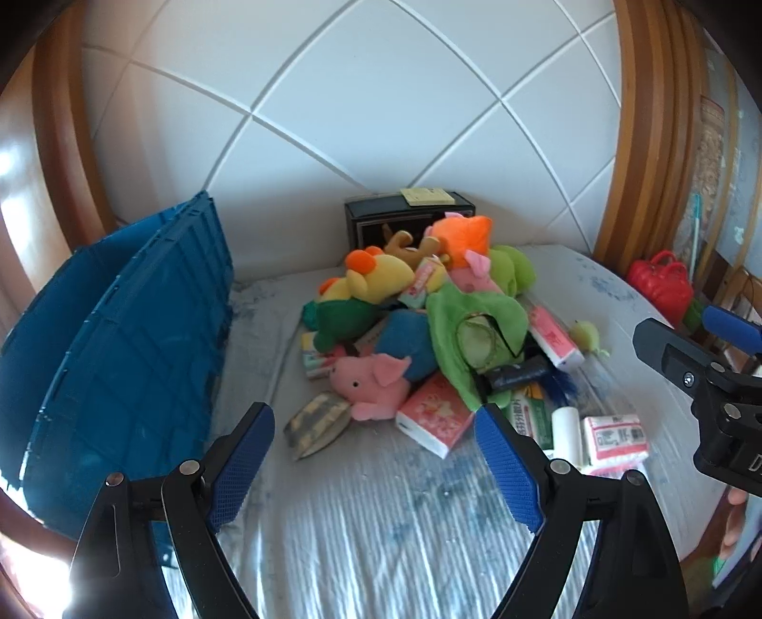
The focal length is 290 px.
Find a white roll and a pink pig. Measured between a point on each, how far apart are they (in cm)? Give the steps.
White roll: pixel (567, 433), depth ~ 34.3 cm
Pink pig: pixel (371, 383), depth ~ 40.1 cm
Offset in the image plane ~ 29.7 cm
Depth offset = 40.1 - 34.3 = 5.8 cm
Distance = sqrt(offset in the image plane**2 + depth offset**2) = sqrt(29.7**2 + 5.8**2) = 30.3 cm
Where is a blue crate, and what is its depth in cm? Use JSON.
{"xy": [128, 403], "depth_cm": 20.0}
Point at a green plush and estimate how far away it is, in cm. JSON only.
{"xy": [461, 332], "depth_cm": 42.2}
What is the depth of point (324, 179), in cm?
63.6
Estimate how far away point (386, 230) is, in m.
0.586
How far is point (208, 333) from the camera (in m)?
0.404
